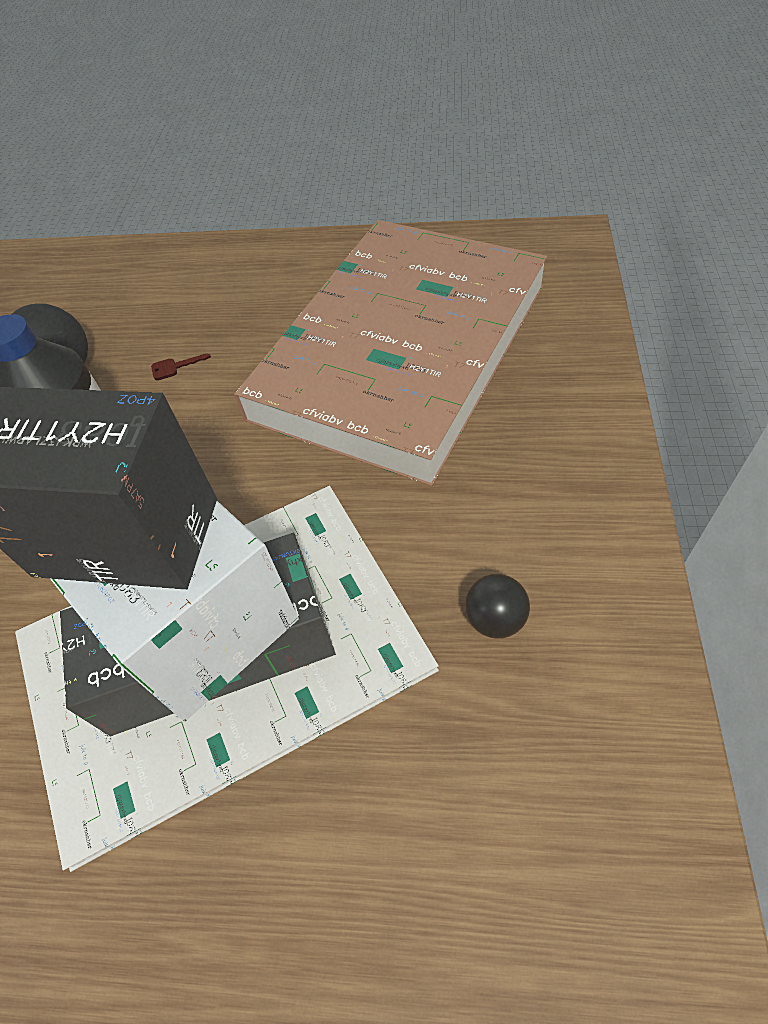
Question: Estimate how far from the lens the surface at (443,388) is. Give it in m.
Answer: 0.496 meters

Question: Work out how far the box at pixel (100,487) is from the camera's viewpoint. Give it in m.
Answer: 0.226 meters

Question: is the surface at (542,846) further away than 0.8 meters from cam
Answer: nope

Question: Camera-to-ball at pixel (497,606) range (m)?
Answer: 0.385 meters

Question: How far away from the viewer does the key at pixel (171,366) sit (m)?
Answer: 0.578 meters

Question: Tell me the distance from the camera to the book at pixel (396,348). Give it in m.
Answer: 0.525 meters

